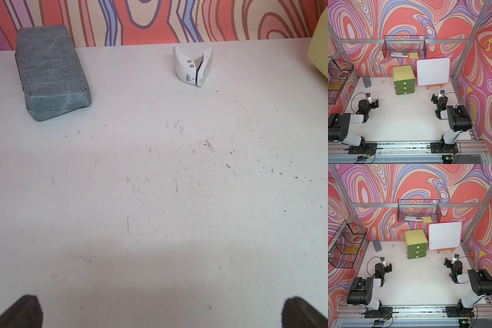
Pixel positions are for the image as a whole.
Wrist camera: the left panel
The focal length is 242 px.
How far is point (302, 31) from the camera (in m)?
0.397
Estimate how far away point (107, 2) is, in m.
0.361
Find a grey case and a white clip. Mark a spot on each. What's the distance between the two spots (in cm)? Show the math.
Grey case: pixel (53, 73), depth ≈ 27.5 cm
White clip: pixel (194, 66), depth ≈ 28.9 cm
Offset in the image plane ≈ 16.3 cm
Depth offset = 28.9 - 27.5 = 1.4 cm
Straight-line distance = sqrt(offset in the image plane^2 + depth offset^2) = sqrt(16.3^2 + 1.4^2) = 16.4 cm
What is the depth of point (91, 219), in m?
0.197
